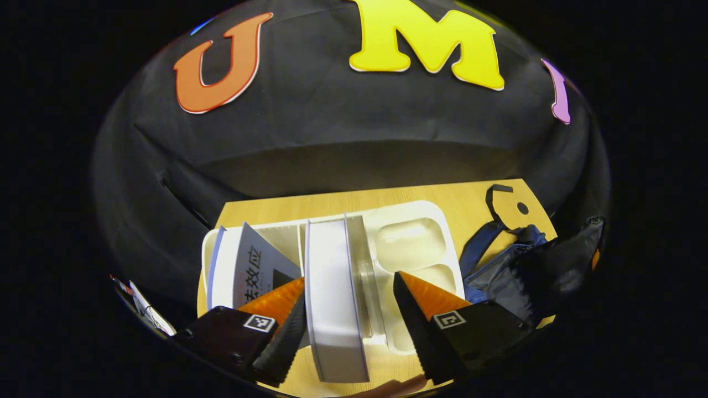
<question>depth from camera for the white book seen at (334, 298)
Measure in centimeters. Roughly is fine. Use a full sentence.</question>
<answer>The white book seen at (334, 298) sits 9 cm from the camera.</answer>
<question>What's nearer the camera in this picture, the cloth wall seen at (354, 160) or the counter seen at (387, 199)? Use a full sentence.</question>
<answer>Measured from the camera, the closer of the cloth wall seen at (354, 160) and the counter seen at (387, 199) is the cloth wall.</answer>
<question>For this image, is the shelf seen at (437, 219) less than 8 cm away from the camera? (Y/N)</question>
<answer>N</answer>
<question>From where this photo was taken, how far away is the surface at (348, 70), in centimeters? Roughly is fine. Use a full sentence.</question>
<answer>In this image, the depth of the surface at (348, 70) is roughly 22 cm.</answer>
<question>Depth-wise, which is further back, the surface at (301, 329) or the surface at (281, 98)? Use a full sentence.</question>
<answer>Given the surface at (301, 329) and the surface at (281, 98), the farther one from the lens is the surface at (281, 98).</answer>
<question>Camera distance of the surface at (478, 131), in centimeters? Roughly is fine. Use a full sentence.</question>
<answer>The distance between the lens and the surface at (478, 131) is 30 cm.</answer>
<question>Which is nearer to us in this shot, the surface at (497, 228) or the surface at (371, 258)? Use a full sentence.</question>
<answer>Comparing the surface at (497, 228) and the surface at (371, 258), the smaller distance from the camera belongs to the surface at (371, 258).</answer>
